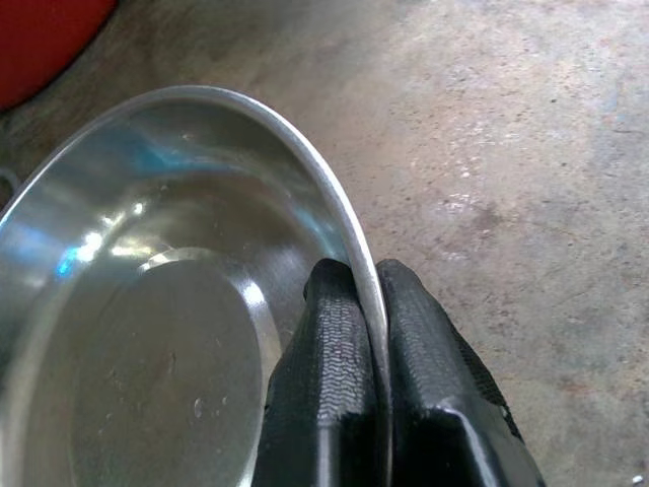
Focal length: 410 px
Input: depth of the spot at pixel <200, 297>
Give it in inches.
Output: It's 5.9 in away.
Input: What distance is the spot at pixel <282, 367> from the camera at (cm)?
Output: Depth: 6.6 cm.
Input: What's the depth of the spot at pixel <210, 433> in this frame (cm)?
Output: I'd say 12.7 cm.
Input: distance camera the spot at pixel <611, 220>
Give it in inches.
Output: 4.4 in, roughly.
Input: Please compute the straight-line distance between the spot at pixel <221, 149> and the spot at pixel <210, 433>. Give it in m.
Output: Around 0.092 m.
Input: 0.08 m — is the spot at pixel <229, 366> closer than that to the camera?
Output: no
